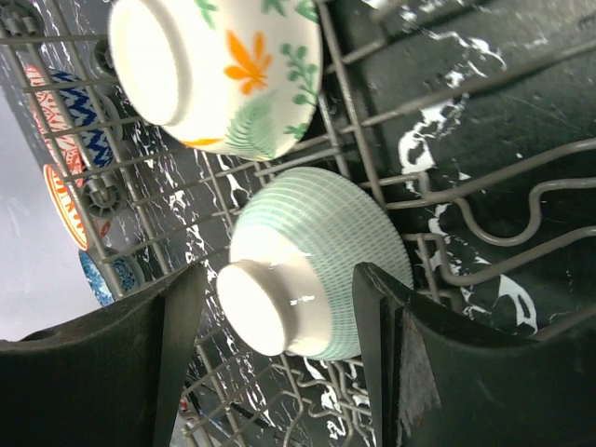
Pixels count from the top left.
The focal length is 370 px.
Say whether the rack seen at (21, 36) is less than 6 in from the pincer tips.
No.
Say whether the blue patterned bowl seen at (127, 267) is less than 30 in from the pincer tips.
Yes.
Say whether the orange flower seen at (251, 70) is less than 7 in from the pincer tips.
Yes.
